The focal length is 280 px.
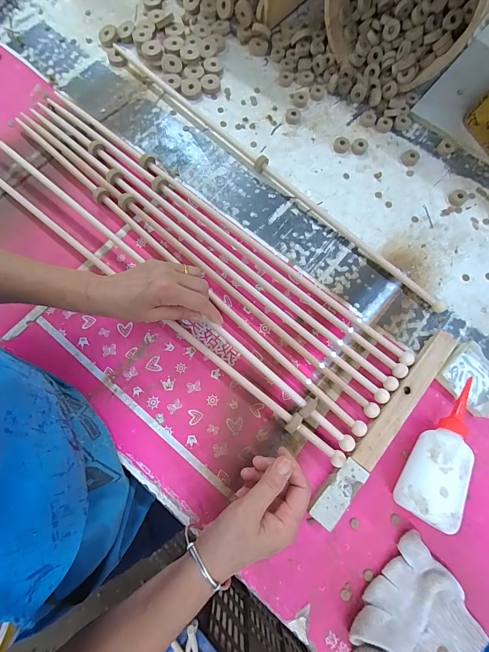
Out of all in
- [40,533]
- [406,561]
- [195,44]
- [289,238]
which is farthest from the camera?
[195,44]

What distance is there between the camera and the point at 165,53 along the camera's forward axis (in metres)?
0.502

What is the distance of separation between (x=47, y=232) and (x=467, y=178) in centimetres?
67.2

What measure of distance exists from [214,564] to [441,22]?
78.6 cm

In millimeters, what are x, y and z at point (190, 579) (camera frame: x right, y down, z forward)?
(-50, 233, 260)

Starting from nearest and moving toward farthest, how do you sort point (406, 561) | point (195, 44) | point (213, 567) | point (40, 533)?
point (40, 533) < point (213, 567) < point (406, 561) < point (195, 44)

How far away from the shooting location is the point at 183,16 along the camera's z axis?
1.772 ft

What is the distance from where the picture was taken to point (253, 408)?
37.4 centimetres

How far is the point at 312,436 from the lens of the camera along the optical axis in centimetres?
34.9

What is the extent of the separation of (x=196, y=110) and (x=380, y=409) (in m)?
0.559

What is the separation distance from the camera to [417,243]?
0.437 m

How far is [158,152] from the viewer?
468 millimetres

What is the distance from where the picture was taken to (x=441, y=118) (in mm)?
485

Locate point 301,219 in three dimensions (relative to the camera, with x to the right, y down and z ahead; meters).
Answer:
(0.088, -0.166, 0.443)

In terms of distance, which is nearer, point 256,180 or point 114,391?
point 114,391

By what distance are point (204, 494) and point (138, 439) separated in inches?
4.17

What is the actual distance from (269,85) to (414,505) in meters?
0.670

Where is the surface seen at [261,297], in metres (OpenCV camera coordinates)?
(0.024, -0.041, 0.410)

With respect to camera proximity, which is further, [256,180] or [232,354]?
[256,180]

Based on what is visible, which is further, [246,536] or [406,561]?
[406,561]

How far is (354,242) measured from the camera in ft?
1.425

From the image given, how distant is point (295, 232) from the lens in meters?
0.438

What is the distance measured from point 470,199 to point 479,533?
0.472 m
